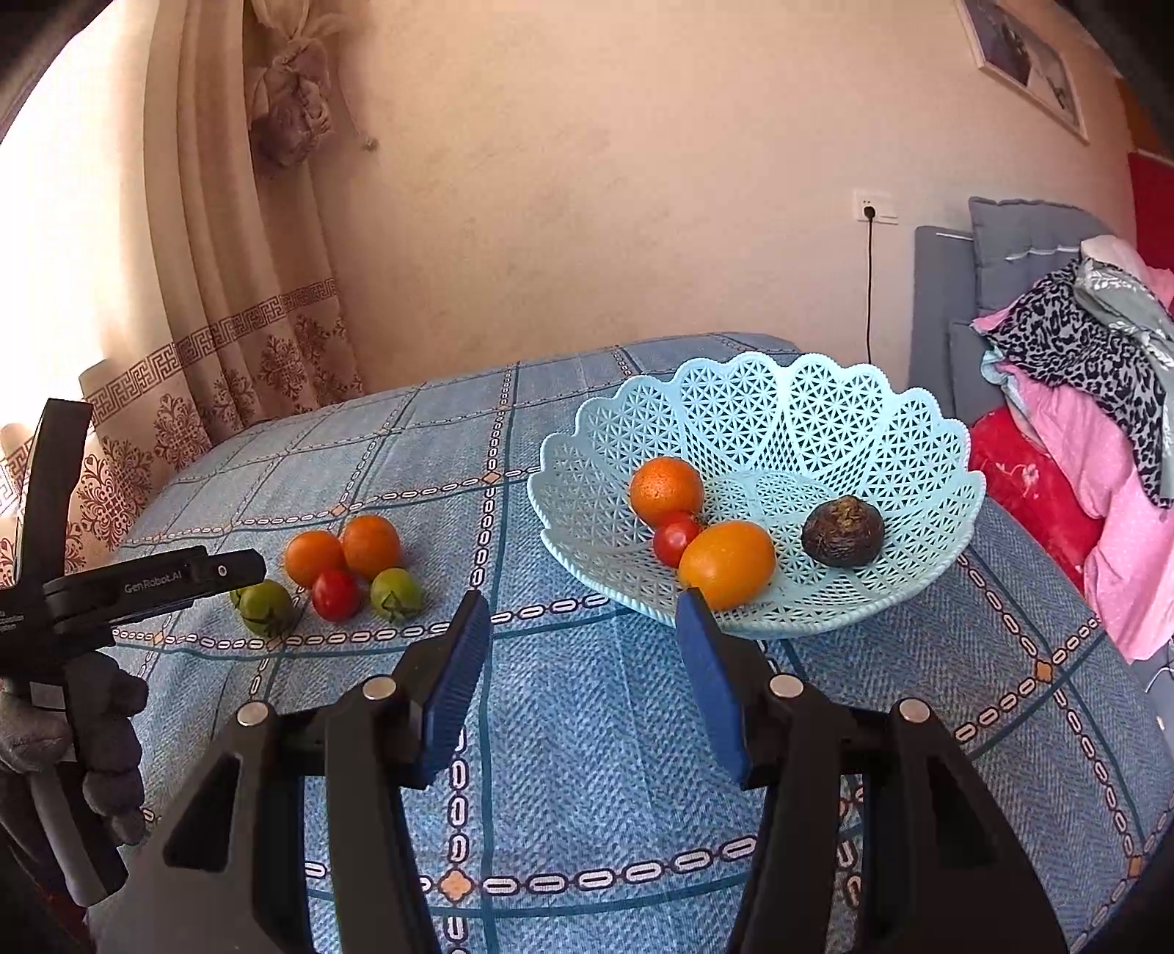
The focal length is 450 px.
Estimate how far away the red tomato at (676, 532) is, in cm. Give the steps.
True size ≈ 2.6 cm
Edge pixels: (659, 559), (689, 513)
Size in pixels = √((689 - 659)² + (559 - 513)²) = 55 px
Depth = focal length · true size / size in pixels = 450 · 2.6 / 55 = 21.3 cm
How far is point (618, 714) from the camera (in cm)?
16.2
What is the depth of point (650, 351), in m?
0.493
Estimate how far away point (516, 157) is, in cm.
90.3
